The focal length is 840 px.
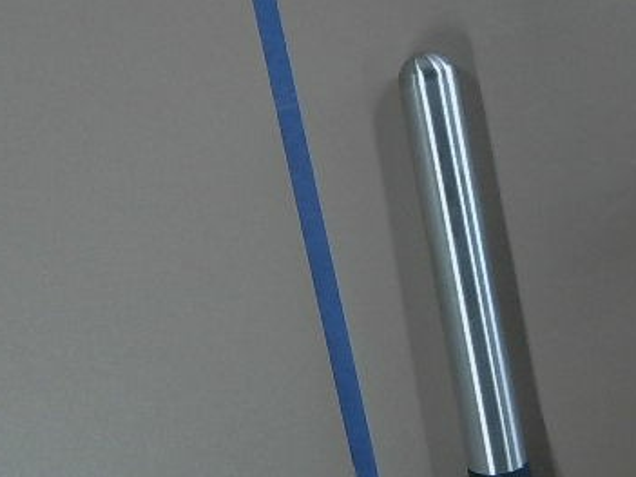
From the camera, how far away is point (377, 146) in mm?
353

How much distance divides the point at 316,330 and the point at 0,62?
0.173 m

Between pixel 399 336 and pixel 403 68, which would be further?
pixel 399 336

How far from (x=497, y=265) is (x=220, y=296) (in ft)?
0.390

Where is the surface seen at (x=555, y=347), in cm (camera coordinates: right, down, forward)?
(10.3, 4.7, 36.7)

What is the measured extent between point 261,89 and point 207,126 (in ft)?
0.090

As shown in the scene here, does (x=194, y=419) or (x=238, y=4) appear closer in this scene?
(x=238, y=4)

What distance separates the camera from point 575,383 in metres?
0.370

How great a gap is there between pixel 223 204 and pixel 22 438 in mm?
131

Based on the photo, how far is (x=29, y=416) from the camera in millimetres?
364

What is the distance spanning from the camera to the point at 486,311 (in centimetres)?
34.8

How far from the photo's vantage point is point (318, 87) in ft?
1.147

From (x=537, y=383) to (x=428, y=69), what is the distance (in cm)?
14.4

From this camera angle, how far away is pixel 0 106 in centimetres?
34.6

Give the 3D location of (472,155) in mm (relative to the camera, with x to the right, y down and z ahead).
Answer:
(65, -35, 352)

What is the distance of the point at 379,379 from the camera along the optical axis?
1.203 ft

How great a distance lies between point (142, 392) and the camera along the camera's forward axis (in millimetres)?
364

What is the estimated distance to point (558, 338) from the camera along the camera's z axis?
1.204ft

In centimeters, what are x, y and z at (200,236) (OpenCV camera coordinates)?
(-5.0, -0.1, 35.6)

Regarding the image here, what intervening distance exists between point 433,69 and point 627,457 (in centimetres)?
19.1
